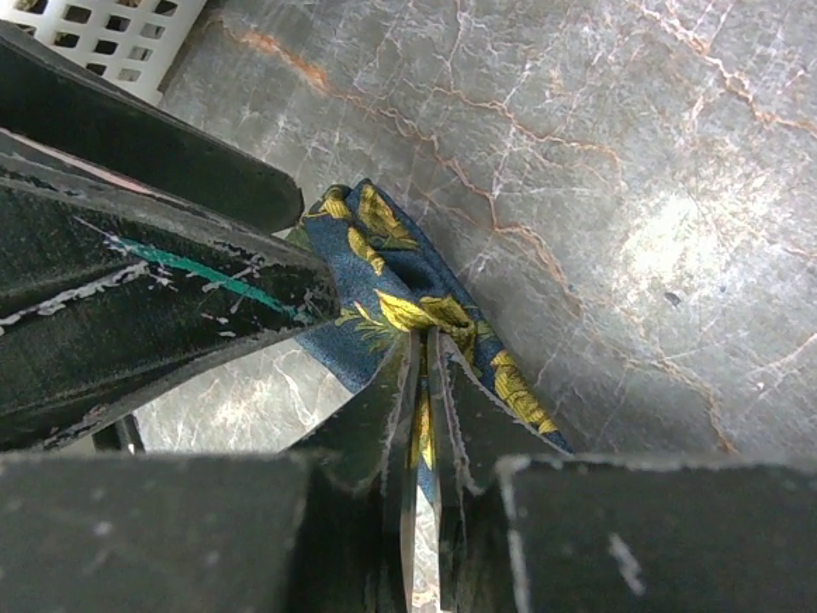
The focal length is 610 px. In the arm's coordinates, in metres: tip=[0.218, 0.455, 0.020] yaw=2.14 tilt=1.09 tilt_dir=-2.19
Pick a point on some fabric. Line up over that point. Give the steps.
Fabric: pixel (402, 295)
Spot straight below the gripper: (455, 344)
Error right in the image ≈ -0.001 m
Error up in the image ≈ 0.012 m
Image right, in the arm's axes = (cos(yaw), sin(yaw)) = (cos(2.14), sin(2.14)) = (-0.539, 0.842)
Image up, in the arm's axes = (-sin(yaw), cos(yaw)) = (-0.842, -0.539)
Move = error right × image right + error up × image up = -0.001 × (-0.539, 0.842) + 0.012 × (-0.842, -0.539) = (-0.010, -0.007) m
Goal = tip + move = (0.218, 0.455) + (-0.010, -0.007) = (0.208, 0.448) m
Distance to move = √((-0.010)² + (-0.007)²) = 0.012 m
Already lined up (within 0.02 m)? 0.012 < 0.02, so yes
